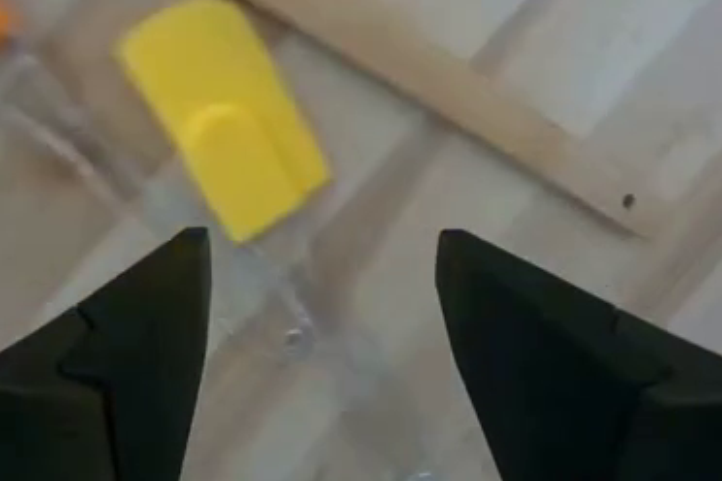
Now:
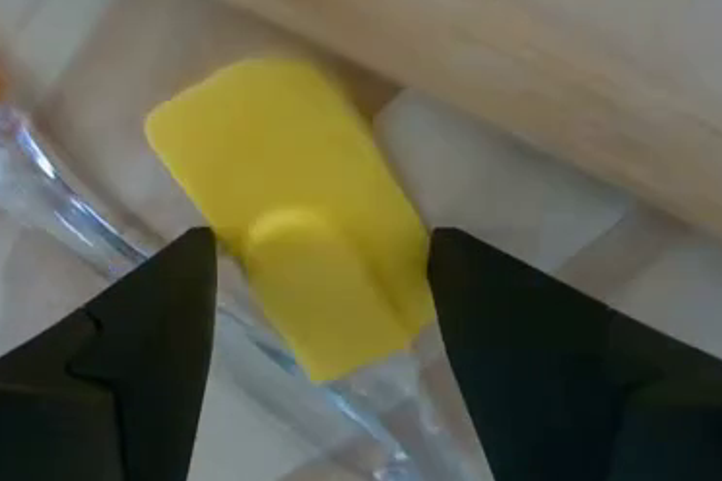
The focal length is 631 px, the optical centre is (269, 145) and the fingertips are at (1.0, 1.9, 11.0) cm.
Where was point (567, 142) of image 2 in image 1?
[387, 66]
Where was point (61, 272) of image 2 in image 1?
[34, 177]
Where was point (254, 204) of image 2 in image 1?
[198, 99]
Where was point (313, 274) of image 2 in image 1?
[238, 151]
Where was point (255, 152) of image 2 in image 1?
[198, 66]
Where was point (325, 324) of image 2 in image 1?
[248, 188]
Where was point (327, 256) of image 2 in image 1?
[248, 137]
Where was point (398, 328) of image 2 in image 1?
[294, 191]
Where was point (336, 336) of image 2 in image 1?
[251, 201]
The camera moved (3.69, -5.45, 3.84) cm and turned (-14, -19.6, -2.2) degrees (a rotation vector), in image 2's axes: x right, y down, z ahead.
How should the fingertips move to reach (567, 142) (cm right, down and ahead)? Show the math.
Same point in image 1: (387, 66)
Lens distortion: small
Corrected for the turn = (387, 66) rotated by (14, 19.6, 2.2) degrees = (663, -114)
Parallax in y = -114 − 142 = -256 px
Pixels from centre = -114 − 145 = -259 px
Depth = (focal length × move down − pixels from centre × move ahead) / parallax = (631 × (-5.45) − (-259) × 3.84) / (-256) = (-3438.95 − (-994.56)) / (-256) = -2444.39 / (-256) = 9.5 cm
Right of the camera = (x − centre x) × depth / focal length = (567 − 269) × 9.5 / 631 = 4.5 cm
Down from the camera = (y − centre y) × depth / focal length = (142 − 145) × 9.5 / 631 = 0.0 cm
Offset = (right, down, depth) − fingertips = (4.5, 0.0, 9.5) − (1.0, 1.9, 11.0) = (3.5, -1.9, -1.5) cm
Between the fingers? no
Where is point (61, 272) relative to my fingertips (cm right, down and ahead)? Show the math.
Same point in image 1: (34, 177)
Lens distortion: small
Corrected for the turn = (34, 177) rotated by (14, 19.6, 2.2) degrees = (261, 18)
Parallax in y = 18 − 272 = -254 px
Pixels from centre = 18 − 145 = -127 px
Depth = (focal length × move down − pixels from centre × move ahead) / parallax = (631 × (-5.45) − (-127) × 3.84) / (-254) = (-3438.95 − (-487.68)) / (-254) = -2951.27 / (-254) = 11.6 cm
Right of the camera = (x − centre x) × depth / focal length = (61 − 269) × 11.6 / 631 = -3.8 cm
Down from the camera = (y − centre y) × depth / focal length = (272 − 145) × 11.6 / 631 = 2.3 cm
Offset = (right, down, depth) − fingertips = (-3.8, 2.3, 11.6) − (1.0, 1.9, 11.0) = (-4.8, 0.4, 0.6) cm
Between the fingers? maybe
